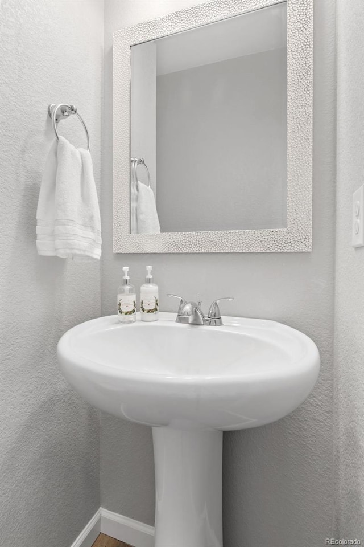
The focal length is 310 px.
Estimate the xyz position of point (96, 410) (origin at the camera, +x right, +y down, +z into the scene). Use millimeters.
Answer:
(-340, 547, 1252)

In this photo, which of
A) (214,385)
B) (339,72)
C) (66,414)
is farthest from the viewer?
(66,414)

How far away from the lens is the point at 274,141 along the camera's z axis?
1.02m

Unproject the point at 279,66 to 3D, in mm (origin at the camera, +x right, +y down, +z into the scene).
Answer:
(316, -668, 1015)

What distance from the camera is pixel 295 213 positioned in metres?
0.99

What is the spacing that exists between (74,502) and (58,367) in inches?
19.6

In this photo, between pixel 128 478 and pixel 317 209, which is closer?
pixel 317 209

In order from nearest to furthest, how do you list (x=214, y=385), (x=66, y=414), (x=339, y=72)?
(x=214, y=385), (x=339, y=72), (x=66, y=414)

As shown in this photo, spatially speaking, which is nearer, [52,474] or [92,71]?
[52,474]

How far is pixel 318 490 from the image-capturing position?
97 centimetres

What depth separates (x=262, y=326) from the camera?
3.15ft

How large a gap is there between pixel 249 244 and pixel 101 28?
105 centimetres

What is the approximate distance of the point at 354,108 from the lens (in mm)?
724

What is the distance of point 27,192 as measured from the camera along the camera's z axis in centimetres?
93

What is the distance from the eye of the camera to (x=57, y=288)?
3.43 ft

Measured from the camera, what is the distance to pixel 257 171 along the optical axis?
3.44 ft

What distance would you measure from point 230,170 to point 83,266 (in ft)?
2.08

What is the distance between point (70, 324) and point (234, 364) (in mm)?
588

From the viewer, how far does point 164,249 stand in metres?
1.15

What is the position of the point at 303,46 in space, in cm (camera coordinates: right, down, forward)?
(38, -70, 97)

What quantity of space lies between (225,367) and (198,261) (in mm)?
387

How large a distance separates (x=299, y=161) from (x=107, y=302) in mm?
862
